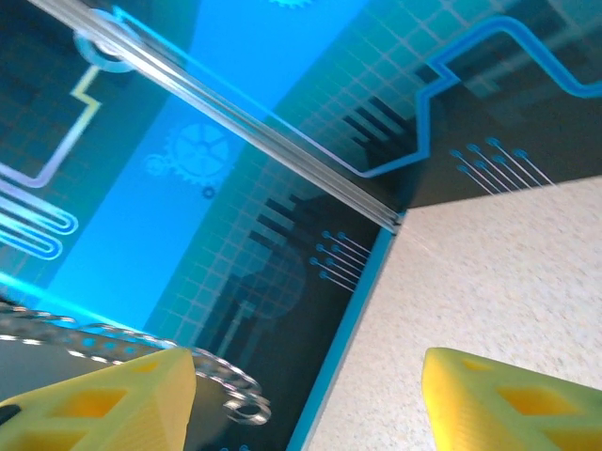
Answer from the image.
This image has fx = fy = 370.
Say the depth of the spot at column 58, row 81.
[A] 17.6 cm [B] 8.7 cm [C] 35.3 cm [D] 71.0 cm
D
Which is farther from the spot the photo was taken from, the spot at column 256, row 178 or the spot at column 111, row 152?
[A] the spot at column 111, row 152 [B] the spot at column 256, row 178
B
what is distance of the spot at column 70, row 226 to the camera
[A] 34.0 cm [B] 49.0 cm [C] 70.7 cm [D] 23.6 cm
C
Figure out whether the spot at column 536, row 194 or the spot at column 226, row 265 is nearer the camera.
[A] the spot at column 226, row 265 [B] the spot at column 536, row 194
B
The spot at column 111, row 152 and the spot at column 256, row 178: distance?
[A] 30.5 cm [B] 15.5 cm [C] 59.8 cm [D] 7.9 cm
A
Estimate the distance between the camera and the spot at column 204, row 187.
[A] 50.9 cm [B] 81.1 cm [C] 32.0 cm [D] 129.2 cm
B
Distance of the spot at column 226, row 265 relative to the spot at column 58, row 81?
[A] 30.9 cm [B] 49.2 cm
B
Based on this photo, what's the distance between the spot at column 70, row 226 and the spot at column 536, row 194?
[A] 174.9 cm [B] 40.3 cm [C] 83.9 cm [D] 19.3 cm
C
